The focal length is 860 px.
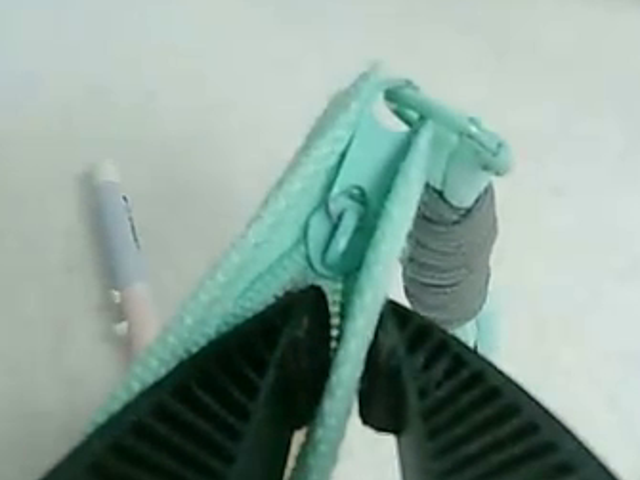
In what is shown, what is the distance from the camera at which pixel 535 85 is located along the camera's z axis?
15.13 inches

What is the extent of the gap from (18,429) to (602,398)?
209 mm

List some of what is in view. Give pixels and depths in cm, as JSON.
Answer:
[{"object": "mint-green pouch", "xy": [293, 213], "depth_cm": 14.7}, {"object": "pen", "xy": [117, 247], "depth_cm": 33.3}]

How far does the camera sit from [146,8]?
0.390m

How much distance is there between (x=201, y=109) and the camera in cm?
36.8

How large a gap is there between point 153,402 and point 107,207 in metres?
0.240

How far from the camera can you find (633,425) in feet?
1.040

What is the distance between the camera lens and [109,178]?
1.137ft

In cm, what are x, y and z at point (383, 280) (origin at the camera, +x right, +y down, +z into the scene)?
(1.0, 0.6, 13.8)

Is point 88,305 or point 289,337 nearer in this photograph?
point 289,337

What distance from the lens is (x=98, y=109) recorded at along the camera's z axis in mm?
364

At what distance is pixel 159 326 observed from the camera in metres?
0.322

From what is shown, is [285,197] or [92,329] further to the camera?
[92,329]

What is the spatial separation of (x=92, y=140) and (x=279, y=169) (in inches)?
3.03

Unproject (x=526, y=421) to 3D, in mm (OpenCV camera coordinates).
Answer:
(25, 22, 104)

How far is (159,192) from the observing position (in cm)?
34.9

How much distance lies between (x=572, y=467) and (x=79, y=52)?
0.329 meters
